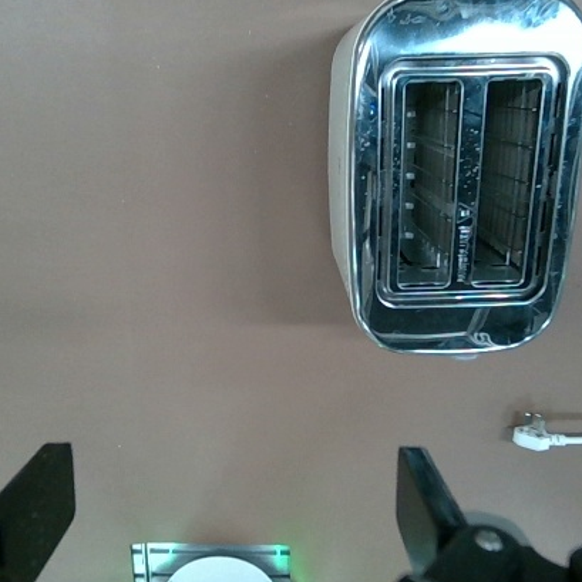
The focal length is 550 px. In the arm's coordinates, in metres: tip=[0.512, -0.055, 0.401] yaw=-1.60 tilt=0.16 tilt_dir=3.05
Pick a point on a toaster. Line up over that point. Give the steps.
Toaster: pixel (466, 171)
Going straight down, the gripper lands at: (265, 208)
Gap right in the image: about 0.135 m
Gap up in the image: about 0.059 m
Image right, in the arm's axes = (cos(yaw), sin(yaw)) = (cos(-1.60), sin(-1.60)) = (-0.029, -1.000)
Image up, in the arm's axes = (-sin(yaw), cos(yaw)) = (1.000, -0.029)
Move = gap right * image right + gap up * image up = 0.135 * (-0.029, -1.000) + 0.059 * (1.000, -0.029) = (0.055, -0.137) m
New position = tip + move = (0.512, -0.055) + (0.055, -0.137) = (0.567, -0.192) m
Length of the move = sqrt(0.055^2 + (-0.137)^2) = 0.148 m
Lined up to begin with (within 0.02 m)? 0.148 >= 0.02, so no
